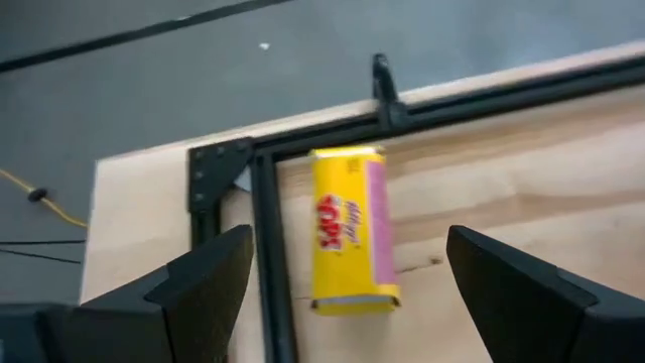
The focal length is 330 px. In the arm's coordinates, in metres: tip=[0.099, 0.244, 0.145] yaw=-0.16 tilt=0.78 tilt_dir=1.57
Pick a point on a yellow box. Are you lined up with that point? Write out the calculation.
Yellow box: pixel (351, 227)
Going straight down, the gripper lands at: (359, 257)
Gap right in the picture ≈ -0.003 m
Gap up in the picture ≈ 0.012 m
Picture right, in the arm's axes = (cos(yaw), sin(yaw)) = (cos(-0.16), sin(-0.16)) = (0.987, -0.159)
Picture up, in the arm's axes = (-sin(yaw), cos(yaw)) = (0.159, 0.987)
Move = gap right × picture right + gap up × picture up = -0.003 × (0.987, -0.159) + 0.012 × (0.159, 0.987) = (-0.001, 0.012) m
New position = tip + move = (0.099, 0.244) + (-0.001, 0.012) = (0.098, 0.256) m
Distance to move = √((-0.001)² + 0.012²) = 0.012 m
Lined up (within 0.02 m)? 0.012 < 0.02, so yes
